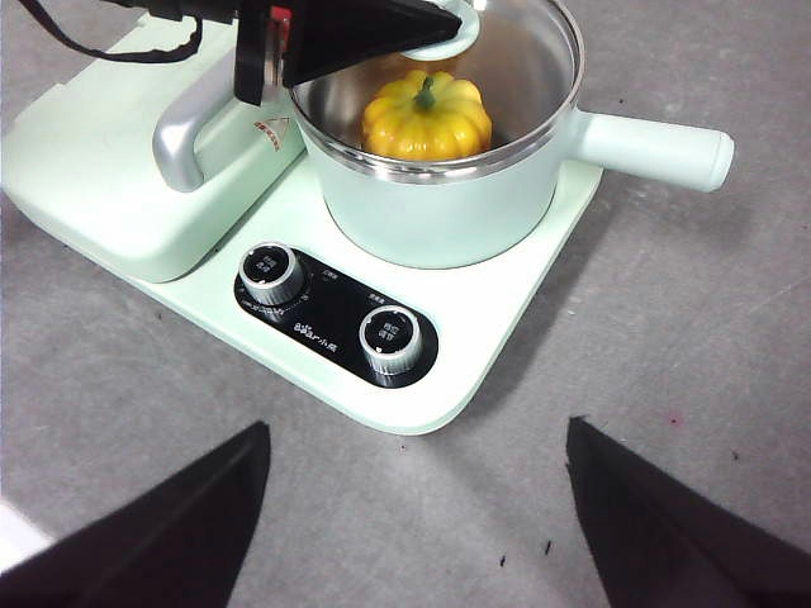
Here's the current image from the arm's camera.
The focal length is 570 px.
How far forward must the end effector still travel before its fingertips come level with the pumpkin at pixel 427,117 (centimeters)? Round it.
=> 25
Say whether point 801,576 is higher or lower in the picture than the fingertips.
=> lower
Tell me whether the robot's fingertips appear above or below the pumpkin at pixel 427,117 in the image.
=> below
